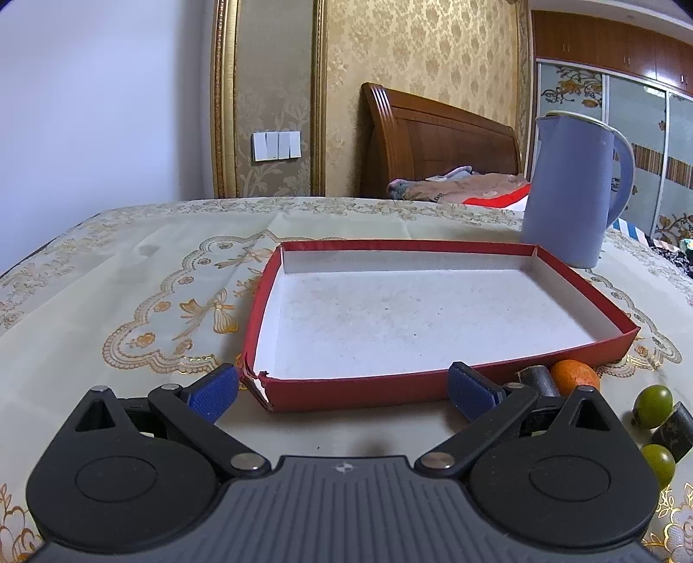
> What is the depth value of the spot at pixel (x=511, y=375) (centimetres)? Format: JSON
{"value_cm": 17.6}
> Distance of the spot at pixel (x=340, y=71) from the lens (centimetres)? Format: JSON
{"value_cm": 102.9}
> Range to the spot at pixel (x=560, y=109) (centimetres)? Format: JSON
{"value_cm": 251.0}
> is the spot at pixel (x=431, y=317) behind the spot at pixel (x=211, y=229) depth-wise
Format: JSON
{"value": false}
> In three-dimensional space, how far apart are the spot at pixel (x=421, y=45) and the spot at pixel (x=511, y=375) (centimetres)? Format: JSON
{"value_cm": 168.8}
